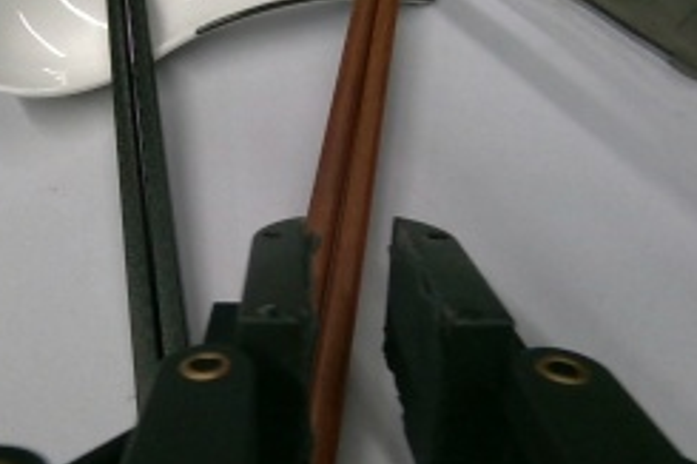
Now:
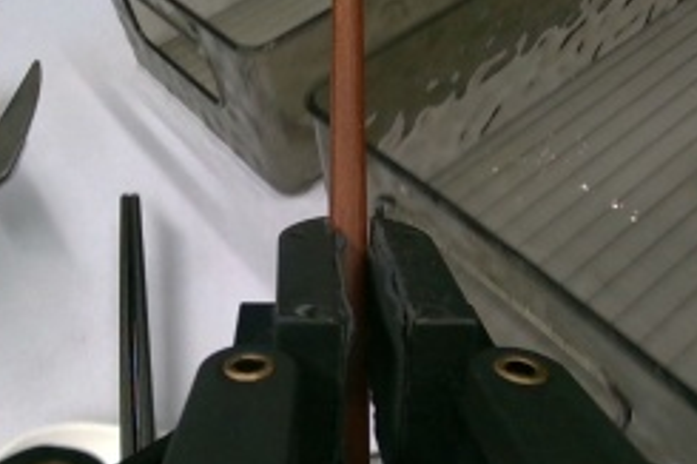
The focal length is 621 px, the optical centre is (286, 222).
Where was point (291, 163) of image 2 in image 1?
out of view
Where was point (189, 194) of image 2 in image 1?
out of view
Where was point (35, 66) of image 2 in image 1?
out of view
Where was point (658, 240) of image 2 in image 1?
out of view
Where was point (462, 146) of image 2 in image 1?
out of view
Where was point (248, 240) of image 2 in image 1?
out of view
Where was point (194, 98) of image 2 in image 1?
out of view
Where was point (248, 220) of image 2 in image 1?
out of view
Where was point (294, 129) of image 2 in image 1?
out of view
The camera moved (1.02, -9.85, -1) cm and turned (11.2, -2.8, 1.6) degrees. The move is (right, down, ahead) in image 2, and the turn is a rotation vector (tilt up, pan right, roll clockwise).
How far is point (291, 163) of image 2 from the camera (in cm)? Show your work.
In image 1: out of view, so can't triangulate
Estimated depth: about 25.2 cm
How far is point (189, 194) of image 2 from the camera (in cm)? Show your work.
In image 1: out of view, so can't triangulate
Estimated depth: about 27.8 cm
